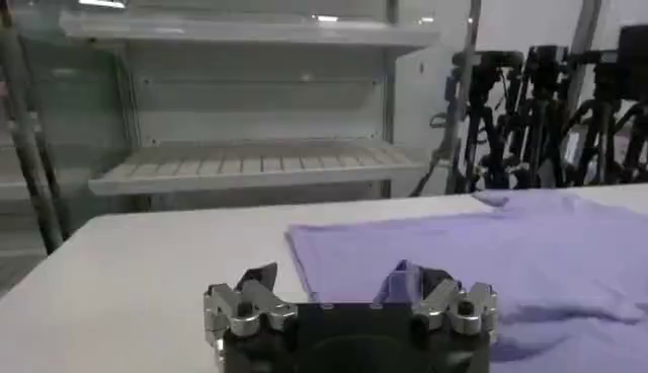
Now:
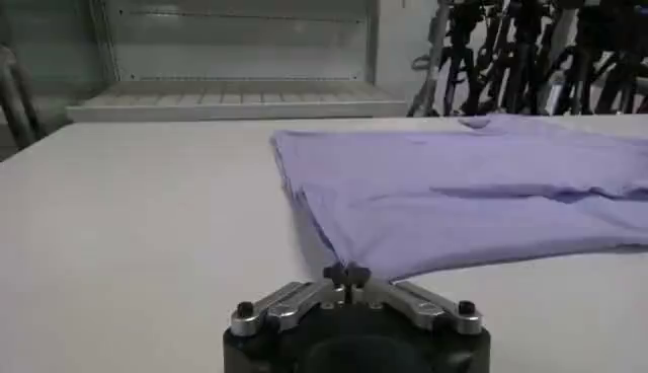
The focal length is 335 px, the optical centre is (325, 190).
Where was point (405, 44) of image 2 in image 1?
[421, 102]
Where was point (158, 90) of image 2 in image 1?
[178, 156]
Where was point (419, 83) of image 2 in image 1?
[438, 139]
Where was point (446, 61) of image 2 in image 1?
[464, 119]
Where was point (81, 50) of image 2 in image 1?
[107, 121]
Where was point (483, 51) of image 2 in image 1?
[503, 111]
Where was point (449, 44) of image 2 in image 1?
[467, 103]
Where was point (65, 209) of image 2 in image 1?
[82, 355]
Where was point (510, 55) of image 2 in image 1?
[530, 112]
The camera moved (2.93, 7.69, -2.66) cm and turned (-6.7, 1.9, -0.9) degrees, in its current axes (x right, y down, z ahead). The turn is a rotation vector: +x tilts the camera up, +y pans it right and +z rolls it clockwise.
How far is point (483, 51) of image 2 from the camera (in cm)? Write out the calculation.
Same point in image 1: (503, 111)
Lens distortion: small
With the camera's turn undone = (503, 111) rotated by (6.7, -1.9, 0.9) degrees = (496, 73)
Shift in y = 73 - 51 = 22 px
Pixels from centre = 73 - 190 = -117 px
Depth = (focal length * move down - pixels from centre * move ahead) / shift = (335 * 7.69 - (-117) * (-2.66)) / 22 = (2576.15 - 311.22) / 22 = 2264.93 / 22 = 103.0 cm
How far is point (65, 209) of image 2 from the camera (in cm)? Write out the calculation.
Same point in image 1: (82, 355)
Lens distortion: small
With the camera's turn undone = (82, 355) rotated by (6.7, -1.9, 0.9) degrees = (75, 308)
Shift in y = 308 - 209 = 99 px
Pixels from centre = 308 - 190 = 118 px
Depth = (focal length * move down - pixels from centre * move ahead) / shift = (335 * 7.69 - 118 * (-2.66)) / 99 = (2576.15 - (-313.88)) / 99 = 2890.03 / 99 = 29.2 cm
